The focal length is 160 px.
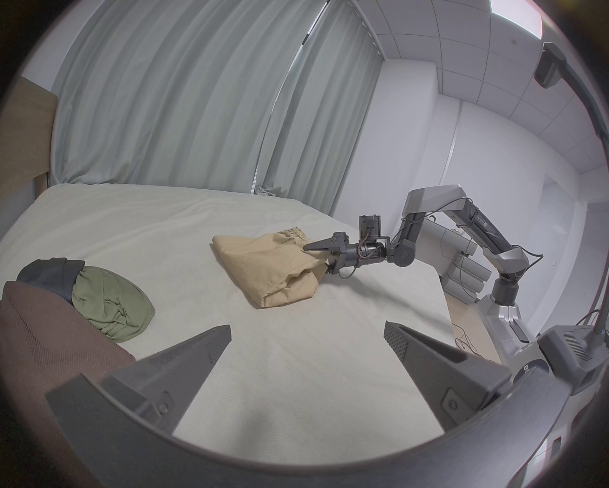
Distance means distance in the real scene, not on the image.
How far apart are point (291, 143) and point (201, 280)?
142.8 cm

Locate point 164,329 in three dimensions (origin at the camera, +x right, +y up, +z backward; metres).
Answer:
(-0.191, -0.116, -0.165)

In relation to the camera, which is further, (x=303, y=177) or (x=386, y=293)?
(x=303, y=177)

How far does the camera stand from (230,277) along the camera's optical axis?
31.4cm

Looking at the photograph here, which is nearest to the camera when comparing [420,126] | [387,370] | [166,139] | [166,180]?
[387,370]

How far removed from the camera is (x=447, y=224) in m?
1.97

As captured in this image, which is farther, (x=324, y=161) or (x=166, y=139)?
(x=324, y=161)

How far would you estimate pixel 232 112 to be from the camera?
2.858 feet

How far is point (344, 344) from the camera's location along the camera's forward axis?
0.831 feet

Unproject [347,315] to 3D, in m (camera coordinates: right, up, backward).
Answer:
(0.092, -0.151, -0.325)

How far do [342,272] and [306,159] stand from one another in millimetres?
1470

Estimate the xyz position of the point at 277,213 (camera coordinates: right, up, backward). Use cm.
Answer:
(-15.6, 18.1, -93.9)

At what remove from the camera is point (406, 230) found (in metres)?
0.35

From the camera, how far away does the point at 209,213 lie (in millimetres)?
600

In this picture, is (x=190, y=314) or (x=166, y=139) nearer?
(x=190, y=314)

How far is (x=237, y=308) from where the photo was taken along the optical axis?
0.832 ft

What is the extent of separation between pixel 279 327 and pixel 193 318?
13.6cm

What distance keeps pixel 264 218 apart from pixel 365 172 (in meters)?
1.83

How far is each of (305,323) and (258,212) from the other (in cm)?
67.7

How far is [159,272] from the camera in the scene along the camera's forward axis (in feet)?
0.80

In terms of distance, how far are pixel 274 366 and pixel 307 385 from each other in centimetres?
5.0

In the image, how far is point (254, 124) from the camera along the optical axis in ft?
3.37

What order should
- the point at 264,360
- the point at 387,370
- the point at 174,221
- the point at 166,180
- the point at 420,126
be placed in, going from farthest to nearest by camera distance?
the point at 420,126 → the point at 166,180 → the point at 174,221 → the point at 387,370 → the point at 264,360
